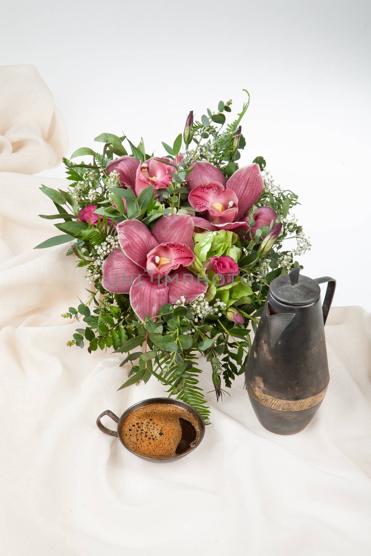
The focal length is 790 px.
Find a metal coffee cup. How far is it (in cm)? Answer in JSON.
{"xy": [142, 405], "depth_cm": 92.6}
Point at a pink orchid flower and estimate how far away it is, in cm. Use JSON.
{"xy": [153, 264], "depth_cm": 89.0}
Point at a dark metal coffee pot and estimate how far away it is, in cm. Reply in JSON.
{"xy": [290, 353], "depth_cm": 84.8}
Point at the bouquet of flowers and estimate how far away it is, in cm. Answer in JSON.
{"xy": [175, 251], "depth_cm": 89.8}
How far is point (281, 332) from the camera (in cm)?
84.2
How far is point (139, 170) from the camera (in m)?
0.937
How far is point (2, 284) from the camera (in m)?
1.060
